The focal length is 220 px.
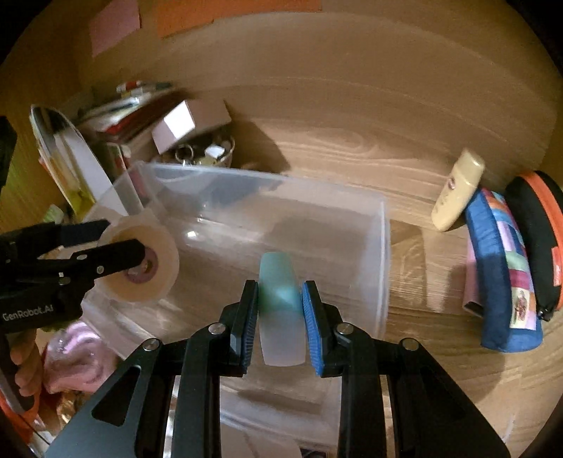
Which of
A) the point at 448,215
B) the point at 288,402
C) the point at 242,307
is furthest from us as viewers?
the point at 448,215

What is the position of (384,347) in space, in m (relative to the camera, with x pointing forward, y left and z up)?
(0.068, -0.041, -0.044)

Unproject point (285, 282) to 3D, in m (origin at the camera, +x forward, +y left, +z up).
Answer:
(0.117, -0.004, -0.026)

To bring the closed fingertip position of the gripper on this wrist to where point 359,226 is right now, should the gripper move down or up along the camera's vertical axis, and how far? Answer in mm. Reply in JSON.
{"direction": "up", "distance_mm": 43}

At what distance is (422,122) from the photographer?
17.1cm

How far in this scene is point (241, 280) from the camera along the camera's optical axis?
0.190 m

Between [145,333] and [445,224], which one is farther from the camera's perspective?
[445,224]

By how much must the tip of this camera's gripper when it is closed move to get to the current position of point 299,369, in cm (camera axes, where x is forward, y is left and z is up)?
(1.0, -1.5, -6.4)

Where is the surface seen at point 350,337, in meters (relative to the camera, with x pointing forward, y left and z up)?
(0.070, -0.026, -0.038)

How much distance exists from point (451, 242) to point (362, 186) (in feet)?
0.443

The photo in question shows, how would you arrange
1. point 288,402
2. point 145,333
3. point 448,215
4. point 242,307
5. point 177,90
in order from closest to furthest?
point 242,307, point 288,402, point 145,333, point 448,215, point 177,90

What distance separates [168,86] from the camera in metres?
0.216

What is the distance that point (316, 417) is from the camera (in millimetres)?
114

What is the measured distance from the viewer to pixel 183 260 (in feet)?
0.676

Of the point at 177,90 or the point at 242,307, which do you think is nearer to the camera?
the point at 242,307

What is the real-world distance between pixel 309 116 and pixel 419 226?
17.9 centimetres

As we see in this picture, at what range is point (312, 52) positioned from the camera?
0.157 metres

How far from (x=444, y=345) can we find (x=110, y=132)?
15.28 inches

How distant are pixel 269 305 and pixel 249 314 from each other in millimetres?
19

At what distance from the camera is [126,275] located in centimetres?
11.9

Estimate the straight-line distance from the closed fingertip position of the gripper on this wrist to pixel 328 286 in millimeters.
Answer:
67

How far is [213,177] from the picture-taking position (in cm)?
17.9

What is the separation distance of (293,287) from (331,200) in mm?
78

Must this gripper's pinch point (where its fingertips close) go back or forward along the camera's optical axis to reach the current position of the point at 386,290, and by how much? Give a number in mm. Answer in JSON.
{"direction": "back", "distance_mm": 28}

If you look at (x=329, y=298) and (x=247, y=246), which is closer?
(x=329, y=298)

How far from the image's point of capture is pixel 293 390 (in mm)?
129

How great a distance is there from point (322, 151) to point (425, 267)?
0.580ft
